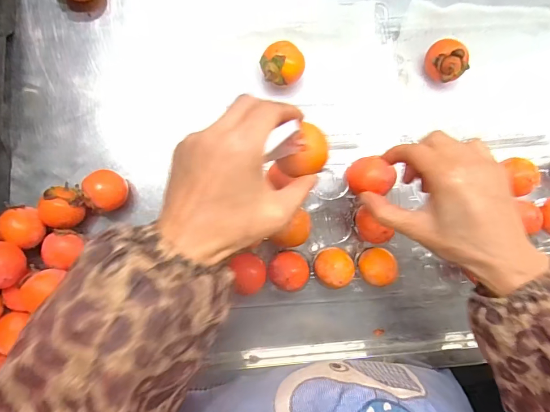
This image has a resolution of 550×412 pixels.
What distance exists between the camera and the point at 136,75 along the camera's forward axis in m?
0.412

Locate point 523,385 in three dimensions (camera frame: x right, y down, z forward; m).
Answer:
(0.171, 0.123, 0.262)

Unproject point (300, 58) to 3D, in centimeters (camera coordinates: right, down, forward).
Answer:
(2.5, -14.9, 38.4)

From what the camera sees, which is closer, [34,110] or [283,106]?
[283,106]

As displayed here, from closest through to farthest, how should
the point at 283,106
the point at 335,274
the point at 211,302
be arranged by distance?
1. the point at 211,302
2. the point at 283,106
3. the point at 335,274

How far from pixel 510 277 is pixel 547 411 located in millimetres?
91

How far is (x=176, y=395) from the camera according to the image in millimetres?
252

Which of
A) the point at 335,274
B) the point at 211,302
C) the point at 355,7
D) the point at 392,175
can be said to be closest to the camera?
the point at 211,302

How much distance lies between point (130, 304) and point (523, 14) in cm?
47.8

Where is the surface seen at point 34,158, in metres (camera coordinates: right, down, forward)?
(-0.250, -0.049, 0.396)

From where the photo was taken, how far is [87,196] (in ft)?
1.198

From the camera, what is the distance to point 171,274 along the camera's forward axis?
0.214 metres

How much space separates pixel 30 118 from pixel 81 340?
0.304 metres

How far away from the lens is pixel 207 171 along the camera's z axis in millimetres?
232

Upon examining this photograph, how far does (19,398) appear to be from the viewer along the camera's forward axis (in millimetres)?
211

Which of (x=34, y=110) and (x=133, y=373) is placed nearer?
(x=133, y=373)

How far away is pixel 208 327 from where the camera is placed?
22.9 cm

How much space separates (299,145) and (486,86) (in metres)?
0.282

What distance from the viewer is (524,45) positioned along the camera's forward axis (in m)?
0.423

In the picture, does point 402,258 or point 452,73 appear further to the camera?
point 402,258

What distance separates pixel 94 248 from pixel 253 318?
9.32 inches

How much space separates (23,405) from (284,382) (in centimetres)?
18.6

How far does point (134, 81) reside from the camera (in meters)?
0.412
